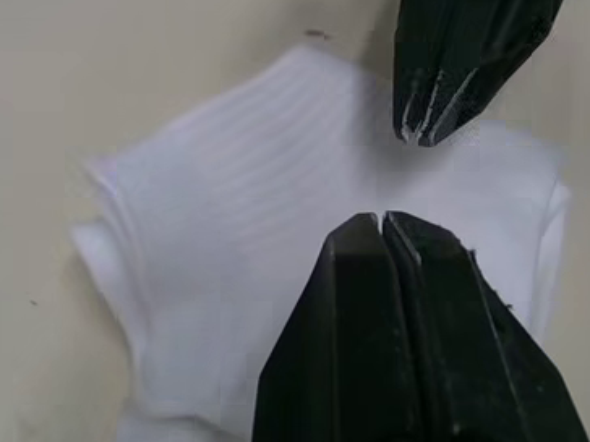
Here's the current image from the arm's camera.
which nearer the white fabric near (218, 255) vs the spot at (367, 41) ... white fabric near (218, 255)
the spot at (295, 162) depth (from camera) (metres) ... 0.17
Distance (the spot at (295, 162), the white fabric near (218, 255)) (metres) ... 0.03
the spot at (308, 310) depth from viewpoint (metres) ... 0.07
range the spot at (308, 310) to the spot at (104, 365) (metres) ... 0.09
